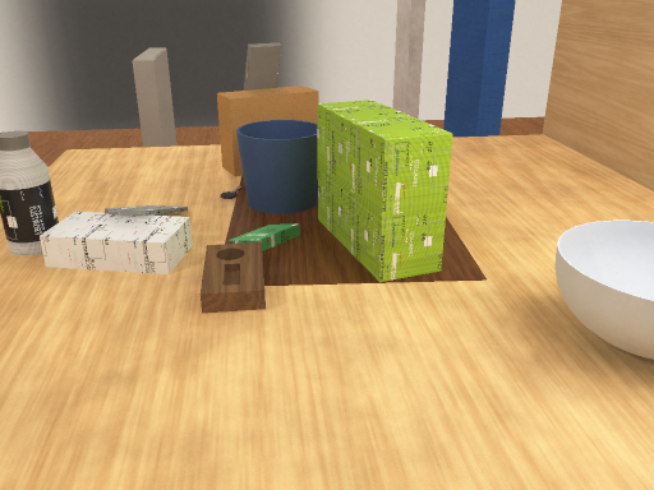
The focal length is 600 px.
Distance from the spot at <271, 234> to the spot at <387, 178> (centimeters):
16.9
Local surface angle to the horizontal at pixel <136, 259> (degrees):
90
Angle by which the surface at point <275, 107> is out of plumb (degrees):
0
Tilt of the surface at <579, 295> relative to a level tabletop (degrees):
81
